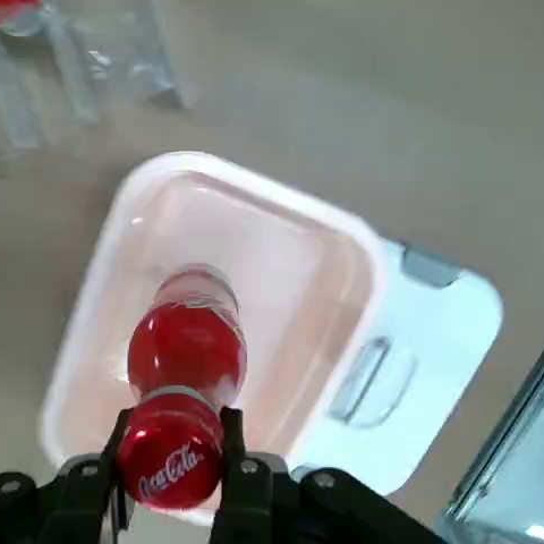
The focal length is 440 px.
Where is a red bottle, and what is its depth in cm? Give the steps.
Location: (187, 351)
Opposite edges: (130, 382), (238, 391)
Apparent size = sqrt((238 - 130)^2 + (391 - 382)^2) = 108 px
Real size: about 4.6 cm
Depth = focal length * real size / apparent size = 440 * 4.6 / 108 = 18.7 cm
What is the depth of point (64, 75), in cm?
45.1
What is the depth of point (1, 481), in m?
0.105
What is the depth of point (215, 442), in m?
0.121
